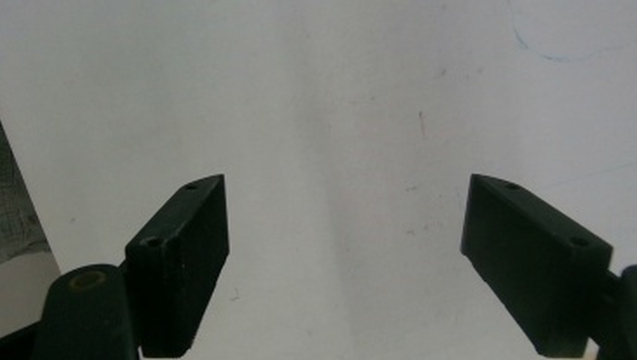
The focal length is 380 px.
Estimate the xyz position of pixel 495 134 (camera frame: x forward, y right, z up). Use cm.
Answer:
(22.9, 10.6, 2.7)

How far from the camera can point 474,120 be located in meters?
0.227

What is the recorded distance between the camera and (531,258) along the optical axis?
79mm

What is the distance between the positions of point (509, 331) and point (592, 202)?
0.099 m

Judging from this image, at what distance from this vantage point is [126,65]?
0.210m

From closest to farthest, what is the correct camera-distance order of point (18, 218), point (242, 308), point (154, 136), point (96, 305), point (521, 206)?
point (96, 305) < point (521, 206) < point (154, 136) < point (242, 308) < point (18, 218)

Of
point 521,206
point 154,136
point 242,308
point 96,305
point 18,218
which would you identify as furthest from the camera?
point 18,218

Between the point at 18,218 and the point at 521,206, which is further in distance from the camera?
the point at 18,218

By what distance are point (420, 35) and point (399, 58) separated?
0.017 m

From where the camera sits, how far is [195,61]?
21.2cm

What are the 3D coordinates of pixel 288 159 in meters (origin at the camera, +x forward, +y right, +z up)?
(0.224, -0.018, 0.012)

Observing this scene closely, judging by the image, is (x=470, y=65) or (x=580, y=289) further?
(x=470, y=65)

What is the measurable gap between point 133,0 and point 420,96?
0.559ft

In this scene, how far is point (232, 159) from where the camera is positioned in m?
0.222

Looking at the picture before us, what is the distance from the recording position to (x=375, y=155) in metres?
0.227

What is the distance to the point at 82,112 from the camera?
213 millimetres

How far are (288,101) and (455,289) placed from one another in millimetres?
159

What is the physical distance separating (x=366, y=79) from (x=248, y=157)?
0.083 meters

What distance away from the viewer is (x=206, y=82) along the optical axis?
0.703ft

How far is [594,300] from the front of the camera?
0.230 feet

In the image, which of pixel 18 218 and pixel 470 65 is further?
pixel 18 218

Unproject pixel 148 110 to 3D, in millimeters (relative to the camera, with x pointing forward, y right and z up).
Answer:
(215, -98, 40)

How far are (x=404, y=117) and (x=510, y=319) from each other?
152mm
